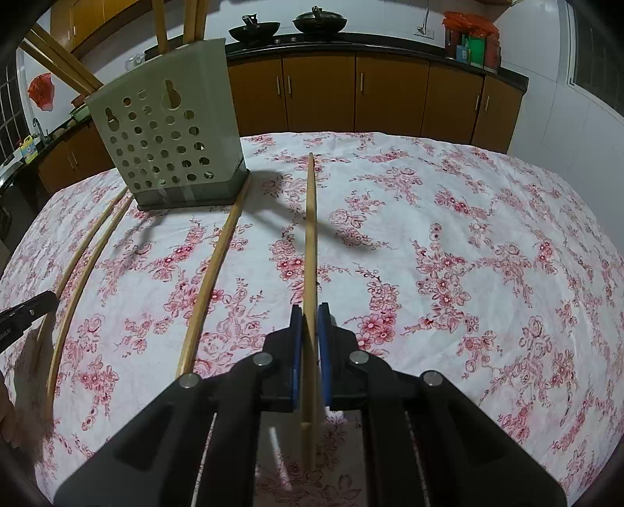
<question>Is the gap between the camera and the spot at pixel (395, 92) smaller than 59 centimetres? Reply YES or NO.</question>
<answer>NO</answer>
<question>How far is the spot at pixel (478, 101) from me, looking through this camera? Round it.</question>
<answer>96 centimetres.</answer>
<question>Camera distance of the spot at pixel (380, 92)? Round it.</question>
<answer>Its depth is about 104 centimetres.</answer>
<question>Is the spot at pixel (277, 453) at less than 6 centimetres from the camera? Reply YES or NO.</question>
<answer>NO</answer>
<question>closest to cam between the spot at pixel (191, 335) and the spot at pixel (213, 116)?</question>
<answer>The spot at pixel (191, 335), I think.</answer>
<question>i need the depth for the spot at pixel (198, 116)
Round it.</question>
<answer>It's 14 centimetres away.</answer>
<question>Measure how far the spot at pixel (277, 453) and the spot at pixel (380, 92) are from each other. Round it.</question>
<answer>It's about 142 centimetres.</answer>
